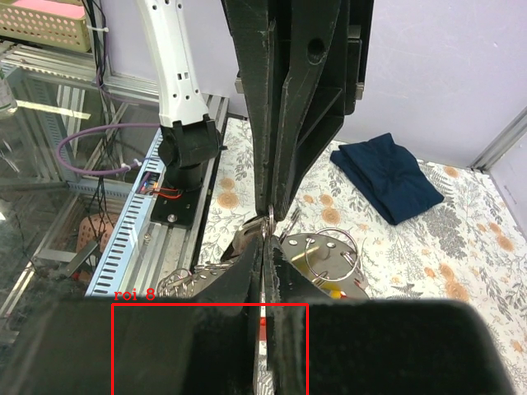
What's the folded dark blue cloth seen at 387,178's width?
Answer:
20.8 cm
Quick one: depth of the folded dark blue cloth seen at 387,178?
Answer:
69.7 cm
